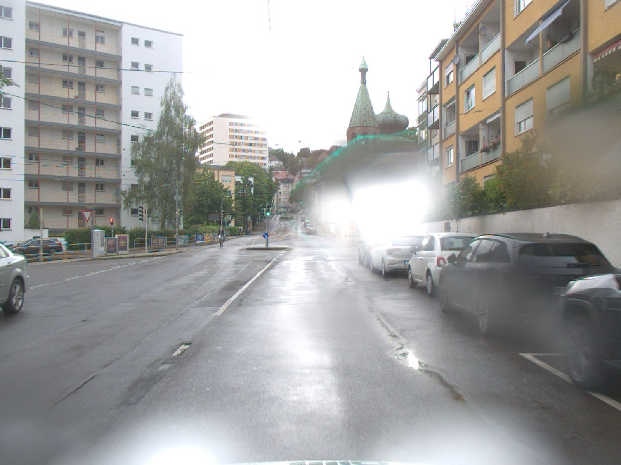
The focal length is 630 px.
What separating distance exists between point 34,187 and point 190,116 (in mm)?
18556

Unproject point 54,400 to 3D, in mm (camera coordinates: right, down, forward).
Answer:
(-2564, 1605, 6266)

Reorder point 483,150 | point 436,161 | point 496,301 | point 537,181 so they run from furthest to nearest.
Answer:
1. point 436,161
2. point 483,150
3. point 537,181
4. point 496,301

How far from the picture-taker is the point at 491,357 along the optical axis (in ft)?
27.3

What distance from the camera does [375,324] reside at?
1131cm

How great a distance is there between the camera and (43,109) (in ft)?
227

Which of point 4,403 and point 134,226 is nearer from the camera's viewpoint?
point 4,403

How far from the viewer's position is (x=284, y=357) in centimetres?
834

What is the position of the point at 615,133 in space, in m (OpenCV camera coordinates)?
(10.45, -3.25, 21.55)

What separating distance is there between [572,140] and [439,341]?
18.6m

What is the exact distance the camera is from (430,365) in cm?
788

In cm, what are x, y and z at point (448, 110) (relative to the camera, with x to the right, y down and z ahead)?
(1020, -861, 4635)

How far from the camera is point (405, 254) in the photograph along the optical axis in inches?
799

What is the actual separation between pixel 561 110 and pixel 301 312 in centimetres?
1857

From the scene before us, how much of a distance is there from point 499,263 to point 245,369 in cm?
403

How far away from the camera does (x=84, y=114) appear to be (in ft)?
237

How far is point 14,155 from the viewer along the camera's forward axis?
60.0 metres

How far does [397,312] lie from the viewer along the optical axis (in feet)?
41.9

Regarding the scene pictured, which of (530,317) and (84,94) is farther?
(84,94)

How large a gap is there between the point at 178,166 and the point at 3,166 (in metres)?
17.7

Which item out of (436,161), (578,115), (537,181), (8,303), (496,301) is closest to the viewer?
(496,301)

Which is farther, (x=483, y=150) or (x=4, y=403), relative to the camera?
(x=483, y=150)

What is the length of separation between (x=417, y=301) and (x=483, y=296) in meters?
5.29
